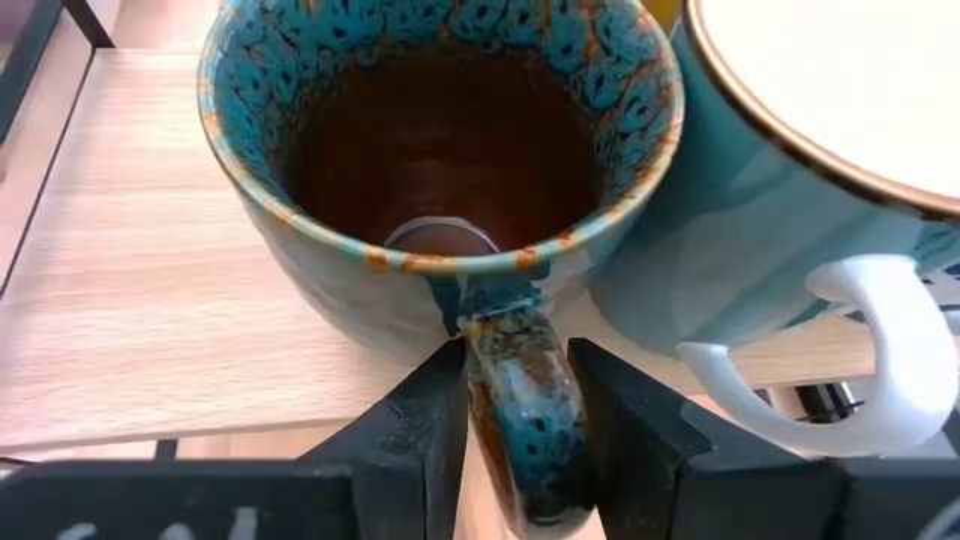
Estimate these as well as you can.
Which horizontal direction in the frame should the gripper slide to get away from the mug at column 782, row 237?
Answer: left
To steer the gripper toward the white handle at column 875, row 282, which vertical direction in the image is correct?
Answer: up
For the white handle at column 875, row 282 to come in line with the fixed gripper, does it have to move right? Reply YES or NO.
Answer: NO
